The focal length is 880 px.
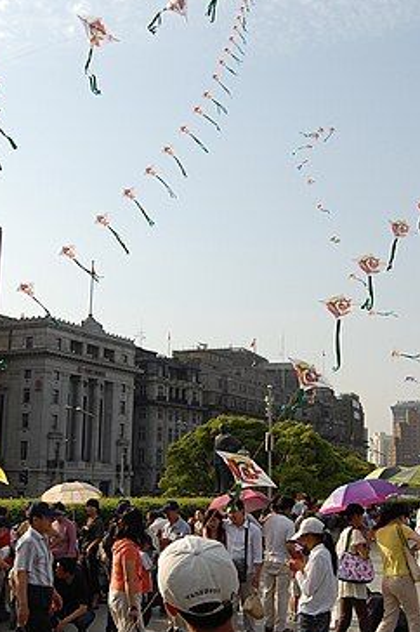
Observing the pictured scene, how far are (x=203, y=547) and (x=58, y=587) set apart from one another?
8.70m

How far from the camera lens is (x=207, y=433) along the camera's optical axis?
62141mm

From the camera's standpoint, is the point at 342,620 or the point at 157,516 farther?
the point at 157,516

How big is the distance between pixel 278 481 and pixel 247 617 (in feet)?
154

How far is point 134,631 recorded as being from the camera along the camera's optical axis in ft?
27.6

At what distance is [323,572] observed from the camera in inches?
314

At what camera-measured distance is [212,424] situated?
6476 cm

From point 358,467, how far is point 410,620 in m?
58.1

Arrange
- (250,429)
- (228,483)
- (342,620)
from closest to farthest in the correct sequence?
(342,620)
(228,483)
(250,429)

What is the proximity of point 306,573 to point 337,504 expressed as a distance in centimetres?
469

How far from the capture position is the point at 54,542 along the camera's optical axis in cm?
1142

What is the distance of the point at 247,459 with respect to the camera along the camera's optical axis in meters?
15.9

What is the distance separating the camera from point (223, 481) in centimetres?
3596

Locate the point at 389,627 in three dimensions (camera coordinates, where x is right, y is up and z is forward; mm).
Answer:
(1863, -3230, 8990)

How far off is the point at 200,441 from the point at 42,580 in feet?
177

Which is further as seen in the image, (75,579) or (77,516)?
(77,516)

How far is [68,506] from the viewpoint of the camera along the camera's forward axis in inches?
773

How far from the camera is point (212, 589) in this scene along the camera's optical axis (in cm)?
265

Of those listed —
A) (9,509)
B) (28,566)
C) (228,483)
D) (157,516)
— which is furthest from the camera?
(228,483)

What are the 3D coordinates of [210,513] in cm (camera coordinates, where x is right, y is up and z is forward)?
(1, -259, 1147)

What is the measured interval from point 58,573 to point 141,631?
2697 millimetres

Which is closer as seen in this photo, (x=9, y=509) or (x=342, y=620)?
(x=342, y=620)

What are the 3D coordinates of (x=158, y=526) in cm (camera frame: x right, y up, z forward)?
(-79, -327, 1356)
